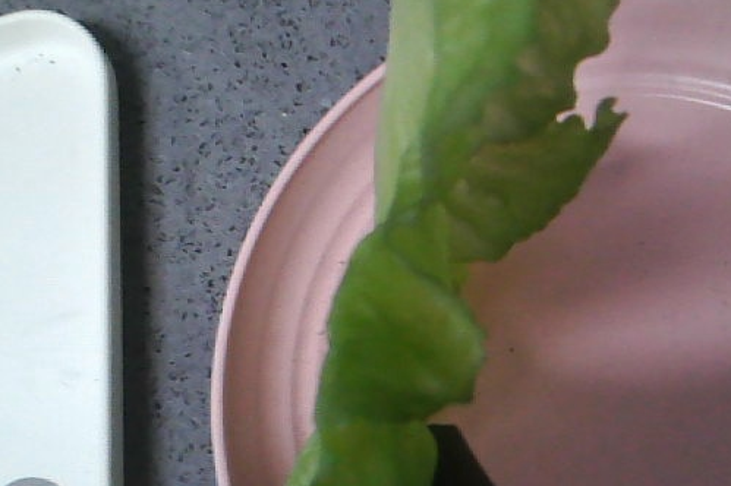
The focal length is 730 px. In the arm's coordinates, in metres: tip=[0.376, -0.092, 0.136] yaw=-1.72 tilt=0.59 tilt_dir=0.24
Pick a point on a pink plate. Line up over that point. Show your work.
Pink plate: pixel (671, 416)
Going straight down, the gripper lands at: (469, 461)
Error right in the picture: about 0.050 m
Error up in the picture: about 0.013 m
Picture right, in the arm's axes = (cos(yaw), sin(yaw)) = (cos(-1.72), sin(-1.72)) = (-0.149, -0.989)
Picture up, in the arm's axes = (-sin(yaw), cos(yaw)) = (0.989, -0.149)
Move = error right * picture right + error up * picture up = 0.050 * (-0.149, -0.989) + 0.013 * (0.989, -0.149) = (0.005, -0.051) m
New position = tip + move = (0.376, -0.092) + (0.005, -0.051) = (0.381, -0.143) m
Distance to move = sqrt(0.005^2 + (-0.051)^2) = 0.051 m
Lined up before moving (within 0.02 m)? 0.051 >= 0.02, so no
